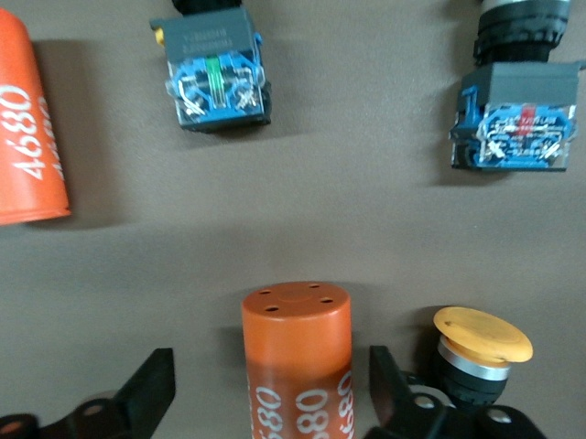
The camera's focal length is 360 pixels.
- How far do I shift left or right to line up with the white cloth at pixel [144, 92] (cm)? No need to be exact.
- I'd need a view that shows the white cloth, and this one doesn't.
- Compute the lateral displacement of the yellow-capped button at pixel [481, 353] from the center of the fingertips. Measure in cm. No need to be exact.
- 8 cm right to line up with the yellow-capped button at pixel [481, 353].
